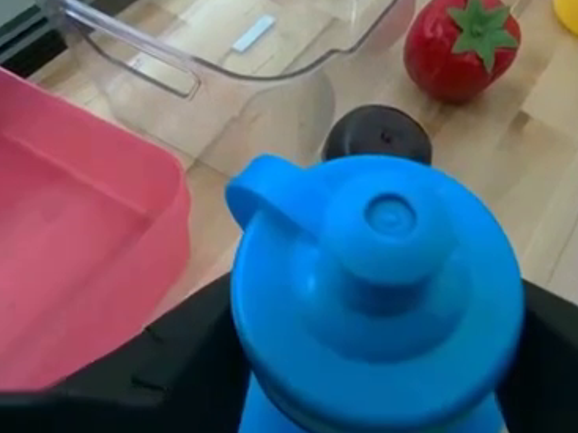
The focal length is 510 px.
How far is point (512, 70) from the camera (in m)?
0.351
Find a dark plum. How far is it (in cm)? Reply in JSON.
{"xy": [377, 137], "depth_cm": 25.5}
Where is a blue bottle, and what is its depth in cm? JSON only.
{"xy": [372, 285], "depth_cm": 6.7}
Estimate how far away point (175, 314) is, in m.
0.080
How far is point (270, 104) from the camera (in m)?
0.213
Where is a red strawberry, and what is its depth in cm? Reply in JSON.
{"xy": [462, 44], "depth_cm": 28.7}
